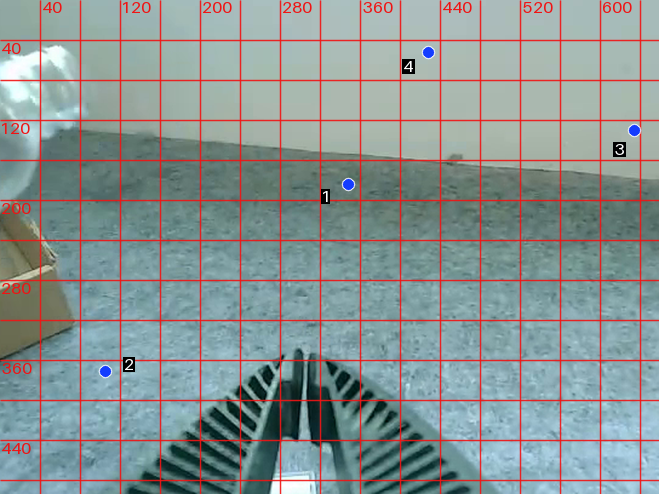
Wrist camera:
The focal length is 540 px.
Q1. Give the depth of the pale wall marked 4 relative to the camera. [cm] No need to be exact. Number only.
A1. 39

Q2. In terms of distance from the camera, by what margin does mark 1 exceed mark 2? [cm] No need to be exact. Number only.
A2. 14

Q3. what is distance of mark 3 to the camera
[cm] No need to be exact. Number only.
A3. 39

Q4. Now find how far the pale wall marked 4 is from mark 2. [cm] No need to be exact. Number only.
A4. 29

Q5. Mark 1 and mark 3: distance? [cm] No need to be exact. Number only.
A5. 21

